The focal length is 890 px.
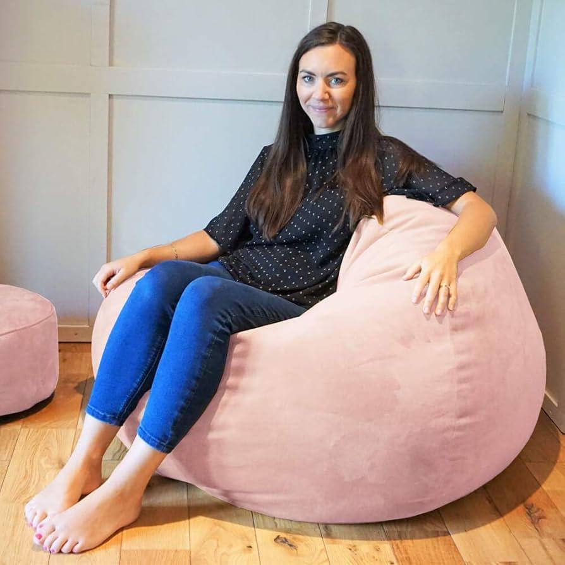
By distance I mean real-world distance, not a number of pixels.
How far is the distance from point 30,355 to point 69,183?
0.69 m

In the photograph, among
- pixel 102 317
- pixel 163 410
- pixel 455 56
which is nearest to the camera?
pixel 163 410

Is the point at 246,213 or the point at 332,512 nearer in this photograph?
the point at 332,512

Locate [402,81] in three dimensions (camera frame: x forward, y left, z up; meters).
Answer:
(2.74, -0.37, 0.62)

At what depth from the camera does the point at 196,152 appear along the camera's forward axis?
277cm

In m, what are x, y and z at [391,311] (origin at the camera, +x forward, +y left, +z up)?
(1.83, -0.22, -0.06)

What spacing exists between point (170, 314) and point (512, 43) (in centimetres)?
153

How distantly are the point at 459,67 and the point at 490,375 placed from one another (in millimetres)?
1264

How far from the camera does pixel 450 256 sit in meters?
1.88

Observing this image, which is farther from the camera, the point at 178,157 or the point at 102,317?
the point at 178,157

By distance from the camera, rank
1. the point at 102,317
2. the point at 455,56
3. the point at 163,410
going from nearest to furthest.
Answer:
the point at 163,410 → the point at 102,317 → the point at 455,56

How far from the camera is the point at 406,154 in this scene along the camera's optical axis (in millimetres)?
2178

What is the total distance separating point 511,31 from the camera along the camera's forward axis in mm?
2758

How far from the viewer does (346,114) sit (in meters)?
2.20

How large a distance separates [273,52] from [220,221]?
0.64m

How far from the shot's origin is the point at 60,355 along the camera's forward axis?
2814 millimetres

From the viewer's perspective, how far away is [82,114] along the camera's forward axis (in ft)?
8.86

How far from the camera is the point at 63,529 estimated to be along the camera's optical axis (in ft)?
5.79

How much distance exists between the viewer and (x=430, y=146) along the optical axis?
2830mm

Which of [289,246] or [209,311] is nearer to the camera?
[209,311]

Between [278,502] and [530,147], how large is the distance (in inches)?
57.3

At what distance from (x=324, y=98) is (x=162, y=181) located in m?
0.82

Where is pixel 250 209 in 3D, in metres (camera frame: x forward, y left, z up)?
(2.28, 0.08, 0.19)
